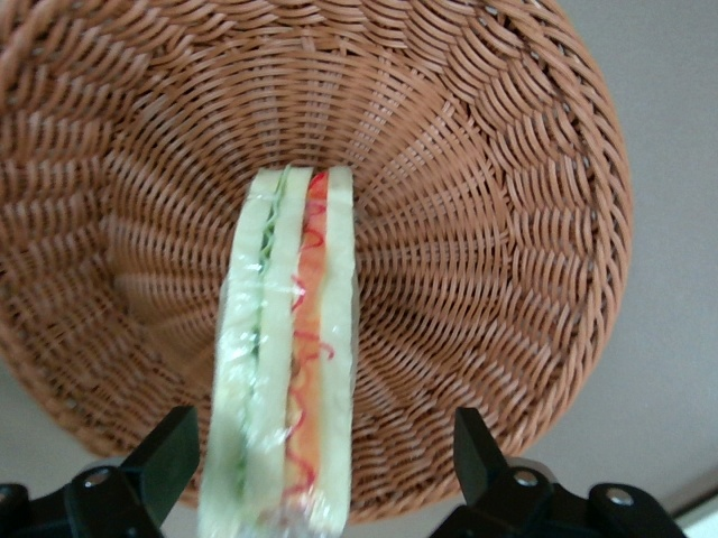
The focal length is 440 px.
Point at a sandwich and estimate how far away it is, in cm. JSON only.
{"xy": [286, 359], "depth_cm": 16.0}
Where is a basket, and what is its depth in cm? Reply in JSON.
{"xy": [482, 224], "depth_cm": 22.5}
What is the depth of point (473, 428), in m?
0.13
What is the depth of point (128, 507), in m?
0.09
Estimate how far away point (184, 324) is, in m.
0.25
